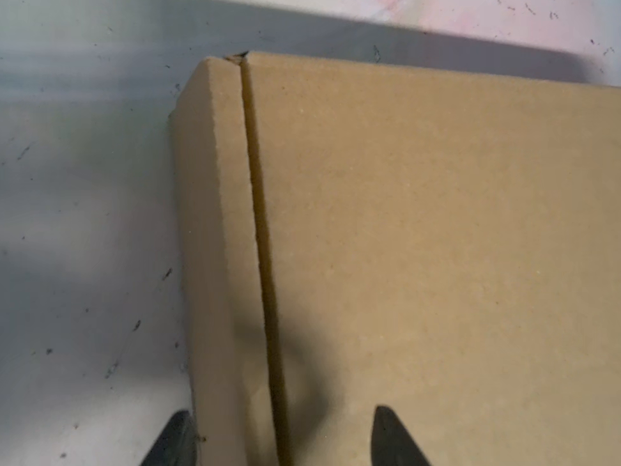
> How far is the cardboard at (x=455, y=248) from the end of the gripper fingers? Measure in cm. Tell me briefly.
That's about 7.5 centimetres.
